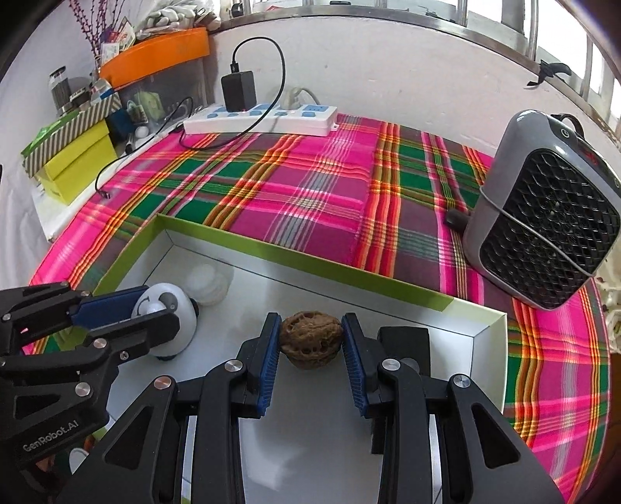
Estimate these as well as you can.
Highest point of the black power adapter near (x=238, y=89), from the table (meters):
0.09
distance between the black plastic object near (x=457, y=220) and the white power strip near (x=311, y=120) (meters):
0.22
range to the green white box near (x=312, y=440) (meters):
0.10
